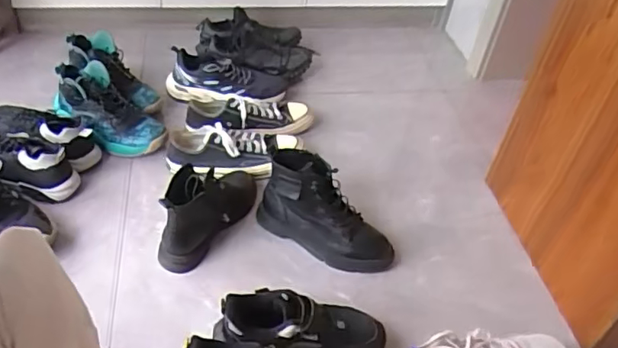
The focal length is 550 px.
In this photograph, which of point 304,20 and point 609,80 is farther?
point 304,20

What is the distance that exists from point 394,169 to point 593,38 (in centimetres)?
45.0

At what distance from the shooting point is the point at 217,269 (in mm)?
1008

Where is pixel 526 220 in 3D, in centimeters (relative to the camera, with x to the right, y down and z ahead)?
(41.4, 8.9, 114.7)

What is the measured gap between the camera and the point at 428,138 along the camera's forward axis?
4.395 ft

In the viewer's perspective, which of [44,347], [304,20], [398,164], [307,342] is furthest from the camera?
[304,20]

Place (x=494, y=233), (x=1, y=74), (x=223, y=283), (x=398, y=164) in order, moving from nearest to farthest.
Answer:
(x=223, y=283) → (x=494, y=233) → (x=398, y=164) → (x=1, y=74)

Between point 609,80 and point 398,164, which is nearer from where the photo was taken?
point 609,80

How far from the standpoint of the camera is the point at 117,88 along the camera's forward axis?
124.0cm

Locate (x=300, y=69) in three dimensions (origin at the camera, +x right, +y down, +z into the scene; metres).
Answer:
(-0.025, -0.272, 1.438)

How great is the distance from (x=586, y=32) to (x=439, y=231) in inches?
16.97

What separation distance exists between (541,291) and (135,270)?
707 millimetres

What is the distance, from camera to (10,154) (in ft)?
3.473

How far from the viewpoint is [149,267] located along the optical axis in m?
0.985

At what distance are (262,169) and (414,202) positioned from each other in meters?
0.316

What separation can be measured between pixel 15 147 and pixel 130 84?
31.5 cm

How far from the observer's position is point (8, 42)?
5.071 ft

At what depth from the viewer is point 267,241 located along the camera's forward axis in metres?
1.064

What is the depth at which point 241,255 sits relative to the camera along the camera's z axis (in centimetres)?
103.4

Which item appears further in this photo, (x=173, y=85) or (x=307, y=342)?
(x=173, y=85)

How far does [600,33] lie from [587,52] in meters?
0.034

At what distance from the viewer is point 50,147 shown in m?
1.052

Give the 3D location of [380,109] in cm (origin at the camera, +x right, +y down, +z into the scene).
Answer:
(17.3, -16.2, 141.7)
